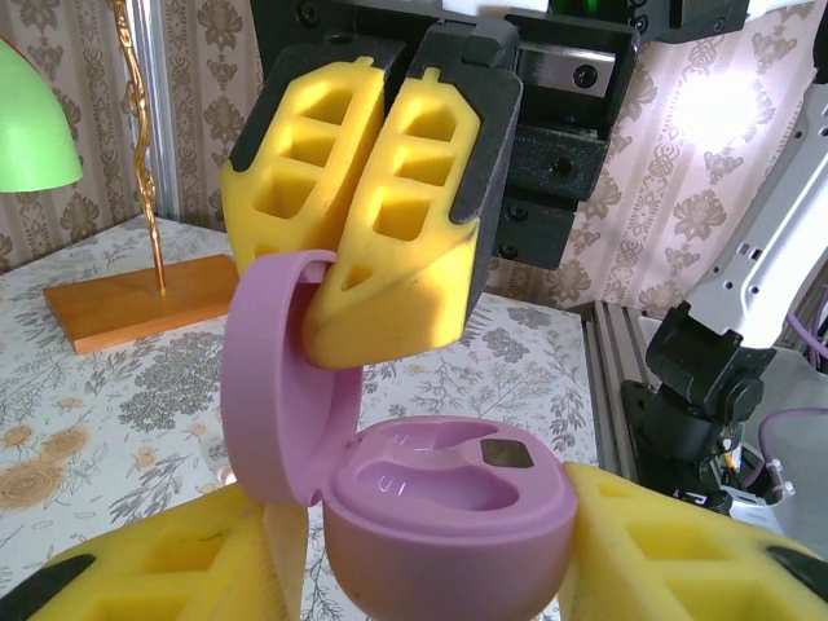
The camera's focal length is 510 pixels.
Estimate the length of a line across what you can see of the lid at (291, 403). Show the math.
True span ≈ 3.4 cm
Edges: (291, 254), (291, 502)
Apparent span = 502 - 254 = 248 px
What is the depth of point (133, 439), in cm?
41.5
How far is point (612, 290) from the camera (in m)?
0.76
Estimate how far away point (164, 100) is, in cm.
77.0
